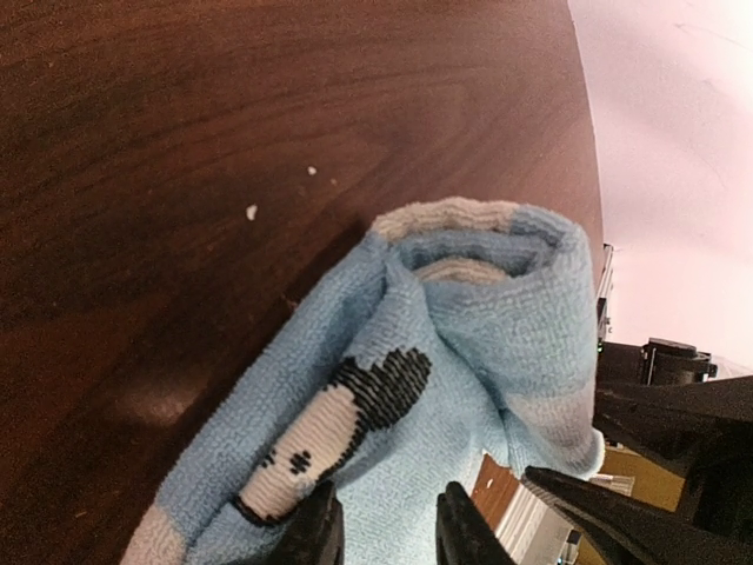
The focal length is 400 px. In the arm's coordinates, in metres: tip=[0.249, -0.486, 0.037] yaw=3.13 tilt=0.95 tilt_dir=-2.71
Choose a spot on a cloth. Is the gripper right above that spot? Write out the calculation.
Cloth: pixel (442, 347)
Going straight down, the gripper lands at: (358, 485)
Gap right in the picture ~ 0.026 m
Gap up in the picture ~ 0.036 m
Picture right, in the arm's axes = (cos(yaw), sin(yaw)) = (cos(3.13), sin(3.13)) = (-1.000, 0.012)
Picture up, in the arm's axes = (-sin(yaw), cos(yaw)) = (-0.012, -1.000)
Move = gap right * picture right + gap up * picture up = 0.026 * (-1.000, 0.012) + 0.036 * (-0.012, -1.000) = (-0.026, -0.036) m
Goal = tip + move = (0.249, -0.486) + (-0.026, -0.036) = (0.223, -0.522) m
Distance to move = sqrt((-0.026)**2 + (-0.036)**2) = 0.044 m
Lined up (within 0.02 m)? 0.044 >= 0.02, so no
